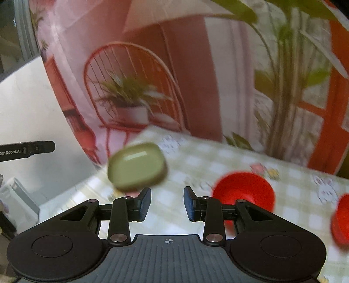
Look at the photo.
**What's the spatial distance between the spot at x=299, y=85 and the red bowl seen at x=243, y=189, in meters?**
Around 0.257 m, point to point.

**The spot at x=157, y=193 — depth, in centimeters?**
Roughly 35.2 cm from the viewpoint.

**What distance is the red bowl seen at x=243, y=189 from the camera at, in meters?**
It's 0.294 m away.

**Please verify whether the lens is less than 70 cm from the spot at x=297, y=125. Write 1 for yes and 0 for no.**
1

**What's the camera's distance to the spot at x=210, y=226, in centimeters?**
The depth is 6.5 cm.

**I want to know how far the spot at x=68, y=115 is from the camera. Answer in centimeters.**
Estimated at 77.6 cm.

